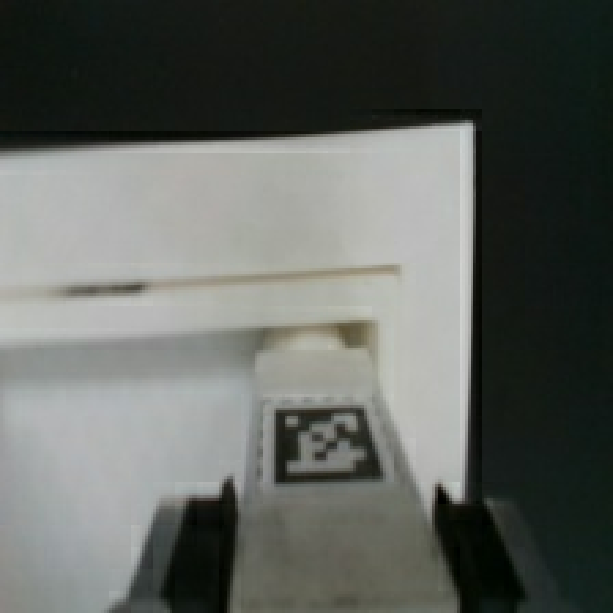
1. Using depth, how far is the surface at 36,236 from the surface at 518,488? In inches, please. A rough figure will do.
approx. 6 inches
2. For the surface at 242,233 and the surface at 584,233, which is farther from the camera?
the surface at 584,233
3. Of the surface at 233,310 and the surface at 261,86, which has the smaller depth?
the surface at 233,310
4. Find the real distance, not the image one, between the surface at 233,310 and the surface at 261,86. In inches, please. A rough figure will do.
approx. 2 inches
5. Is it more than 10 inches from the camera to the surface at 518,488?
no
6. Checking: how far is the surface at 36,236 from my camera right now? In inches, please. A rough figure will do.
approx. 4 inches
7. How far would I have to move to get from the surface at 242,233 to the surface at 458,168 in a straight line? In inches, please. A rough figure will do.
approx. 2 inches
